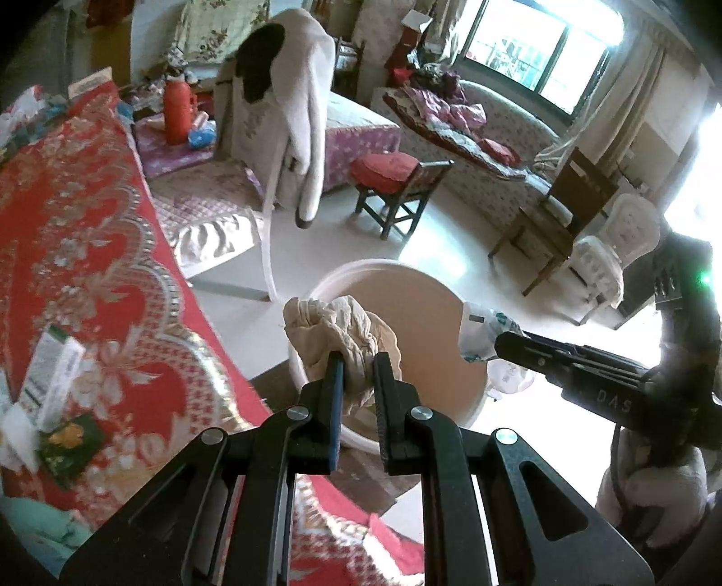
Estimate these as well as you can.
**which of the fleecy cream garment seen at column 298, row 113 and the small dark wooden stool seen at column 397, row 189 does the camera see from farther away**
The small dark wooden stool is more distant.

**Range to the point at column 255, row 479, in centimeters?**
Approximately 5.0 cm.

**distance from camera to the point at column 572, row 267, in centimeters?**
197.3 cm, roughly.

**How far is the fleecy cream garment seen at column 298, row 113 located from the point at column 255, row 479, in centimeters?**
Somewhere around 61.4 cm.

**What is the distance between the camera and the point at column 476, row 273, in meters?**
Looks like 1.548 m.

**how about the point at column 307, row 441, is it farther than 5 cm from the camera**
Yes

